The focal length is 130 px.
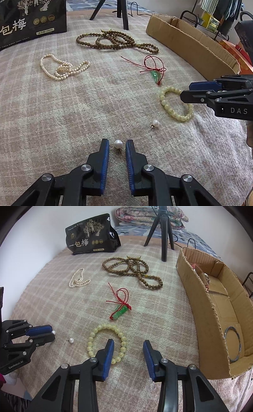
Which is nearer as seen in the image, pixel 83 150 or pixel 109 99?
pixel 83 150

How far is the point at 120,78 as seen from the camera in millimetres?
186

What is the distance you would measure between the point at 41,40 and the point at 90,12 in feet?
0.934

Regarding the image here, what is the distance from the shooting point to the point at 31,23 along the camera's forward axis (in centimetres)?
19.8

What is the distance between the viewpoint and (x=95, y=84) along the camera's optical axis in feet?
0.552

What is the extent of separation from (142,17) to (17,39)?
46.3 cm

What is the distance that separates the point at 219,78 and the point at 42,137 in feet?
0.886

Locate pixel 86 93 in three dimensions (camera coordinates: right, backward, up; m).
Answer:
(-0.051, -0.158, 0.013)

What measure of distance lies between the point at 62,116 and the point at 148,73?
14.8 cm

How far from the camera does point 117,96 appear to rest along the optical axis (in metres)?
0.164

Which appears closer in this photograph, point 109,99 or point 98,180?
point 98,180

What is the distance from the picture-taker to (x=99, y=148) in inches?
4.75

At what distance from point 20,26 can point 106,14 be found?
1.045ft

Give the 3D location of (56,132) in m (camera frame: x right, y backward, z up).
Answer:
(-0.074, -0.118, -0.031)

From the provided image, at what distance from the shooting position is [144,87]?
7.27 inches

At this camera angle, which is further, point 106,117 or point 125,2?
point 125,2

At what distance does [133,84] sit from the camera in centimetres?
18.3

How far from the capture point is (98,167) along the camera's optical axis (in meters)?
0.071

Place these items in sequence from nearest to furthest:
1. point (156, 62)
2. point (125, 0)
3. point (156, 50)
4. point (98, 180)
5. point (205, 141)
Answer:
1. point (98, 180)
2. point (205, 141)
3. point (156, 62)
4. point (156, 50)
5. point (125, 0)

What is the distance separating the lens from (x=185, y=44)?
0.246 metres

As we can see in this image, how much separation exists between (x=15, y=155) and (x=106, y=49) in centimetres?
22.5

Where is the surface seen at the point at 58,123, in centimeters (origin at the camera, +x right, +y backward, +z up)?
(-7.4, -12.5, -2.2)

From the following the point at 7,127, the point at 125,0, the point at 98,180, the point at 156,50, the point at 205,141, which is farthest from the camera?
the point at 125,0
